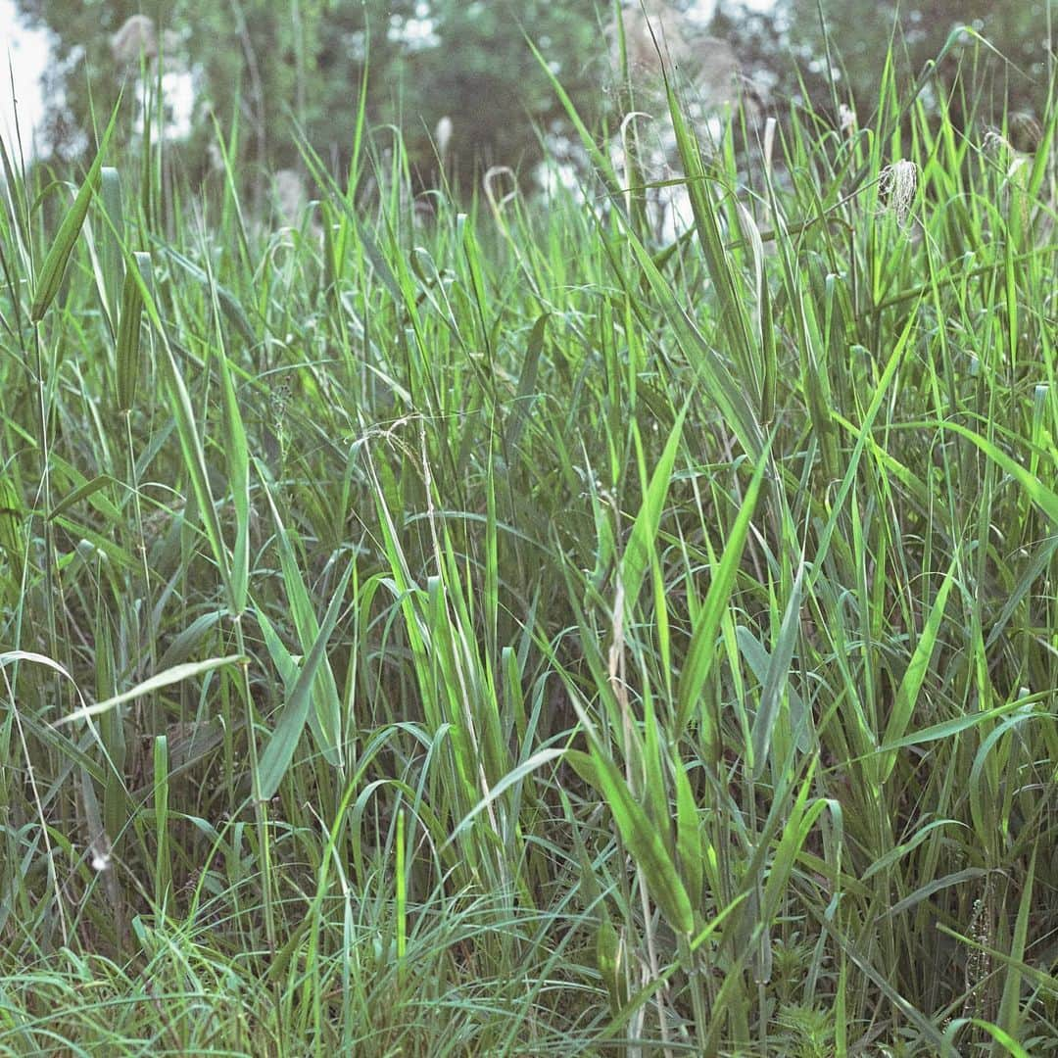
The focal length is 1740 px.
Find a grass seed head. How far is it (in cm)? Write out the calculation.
Pixel: (899, 188)
Edges: (900, 225), (901, 159)
Span in pixels = sqrt((901 - 900)^2 + (225 - 159)^2) = 66 px
Actual span ≈ 10.0 cm
Depth = focal length * actual span / span in pixels = 1740 * 10.0 / 66 = 263.6 cm
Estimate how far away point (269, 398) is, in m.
3.289
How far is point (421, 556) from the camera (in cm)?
307.2
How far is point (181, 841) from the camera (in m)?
3.045
